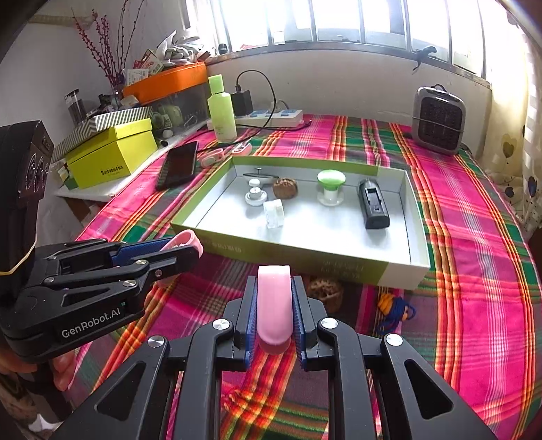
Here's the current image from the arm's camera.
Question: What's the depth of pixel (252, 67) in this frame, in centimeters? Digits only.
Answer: 55.3

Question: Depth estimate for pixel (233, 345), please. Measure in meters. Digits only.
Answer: 0.069

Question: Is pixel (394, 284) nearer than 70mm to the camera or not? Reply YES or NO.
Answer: NO

